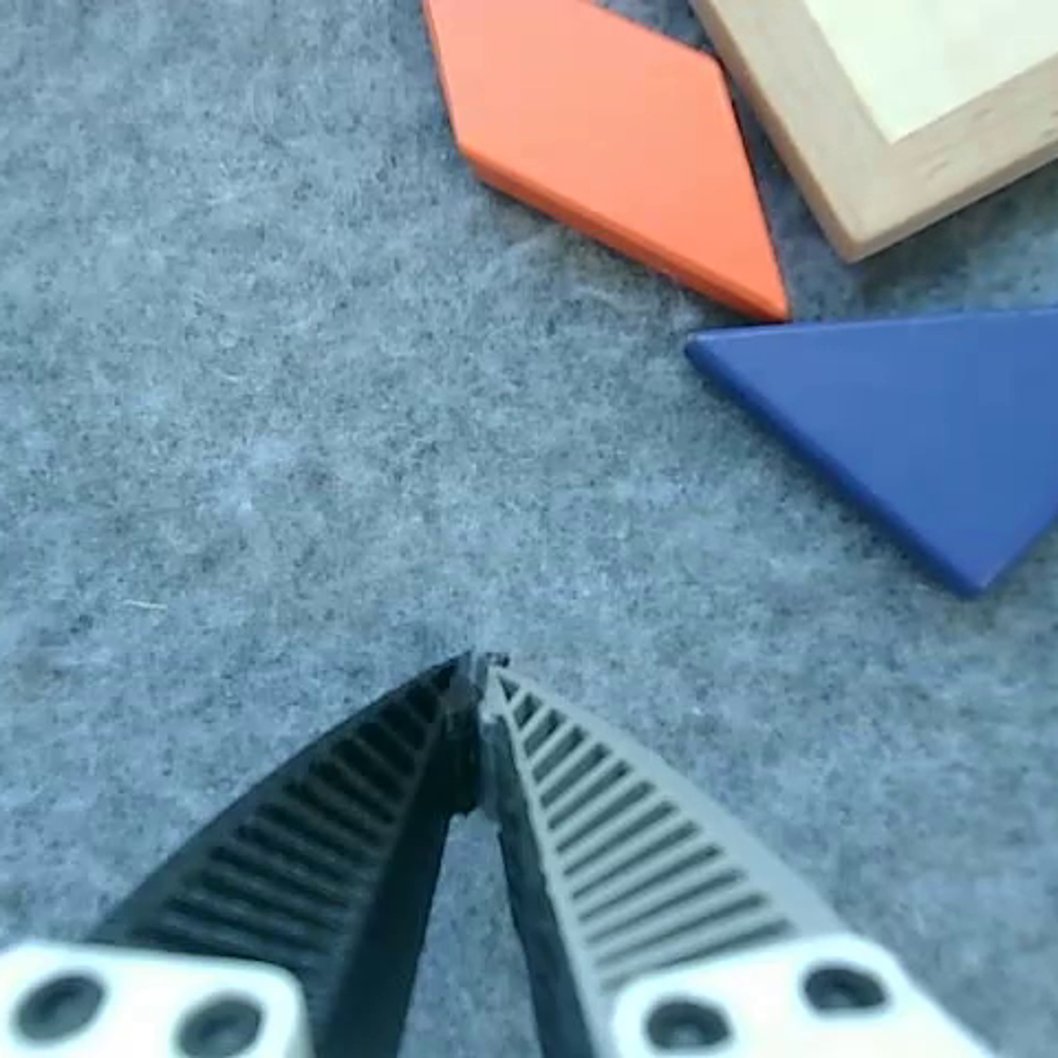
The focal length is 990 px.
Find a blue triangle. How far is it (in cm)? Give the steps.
Pixel: (964, 428)
Opposite edges: (956, 318), (974, 591)
Apparent size = sqrt((974 - 956)^2 + (591 - 318)^2) = 274 px
Real size: about 3.3 cm
Depth = focal length * real size / apparent size = 990 * 3.3 / 274 = 11.9 cm
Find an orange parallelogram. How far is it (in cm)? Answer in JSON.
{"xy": [596, 120], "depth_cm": 13.0}
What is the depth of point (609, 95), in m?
0.130
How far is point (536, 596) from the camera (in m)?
0.136
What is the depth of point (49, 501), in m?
0.150
